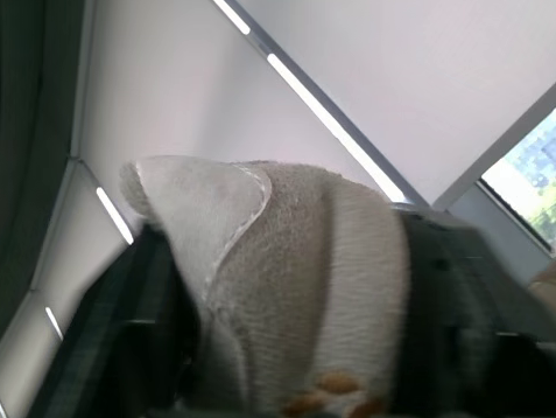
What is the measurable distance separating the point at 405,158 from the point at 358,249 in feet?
3.23

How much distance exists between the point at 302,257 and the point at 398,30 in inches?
37.96

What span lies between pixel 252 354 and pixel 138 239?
0.03m

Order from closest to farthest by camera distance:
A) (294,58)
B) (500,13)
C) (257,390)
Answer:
(257,390) < (500,13) < (294,58)

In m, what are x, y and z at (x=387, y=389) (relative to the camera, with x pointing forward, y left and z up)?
(0.065, -0.015, -0.025)

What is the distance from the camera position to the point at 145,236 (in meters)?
0.07

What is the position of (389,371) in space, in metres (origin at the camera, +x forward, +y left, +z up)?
(0.065, -0.016, -0.023)

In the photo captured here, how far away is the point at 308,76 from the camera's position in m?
1.12

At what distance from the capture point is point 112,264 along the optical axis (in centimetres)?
7.0

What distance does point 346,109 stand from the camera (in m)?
1.07

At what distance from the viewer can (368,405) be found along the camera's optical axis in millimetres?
63

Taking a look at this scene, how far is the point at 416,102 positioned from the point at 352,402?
0.96 m

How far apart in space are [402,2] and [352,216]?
37.42 inches

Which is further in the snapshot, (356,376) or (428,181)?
(428,181)

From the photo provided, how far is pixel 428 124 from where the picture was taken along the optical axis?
947 millimetres

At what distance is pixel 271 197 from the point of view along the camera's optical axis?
0.07 metres

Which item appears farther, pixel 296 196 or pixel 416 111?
pixel 416 111

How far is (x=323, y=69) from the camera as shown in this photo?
1077 millimetres

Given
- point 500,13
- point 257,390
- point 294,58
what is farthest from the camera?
point 294,58

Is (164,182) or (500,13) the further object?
(500,13)

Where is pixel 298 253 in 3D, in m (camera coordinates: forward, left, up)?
(0.064, -0.003, -0.006)

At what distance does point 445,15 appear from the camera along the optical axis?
2.799ft
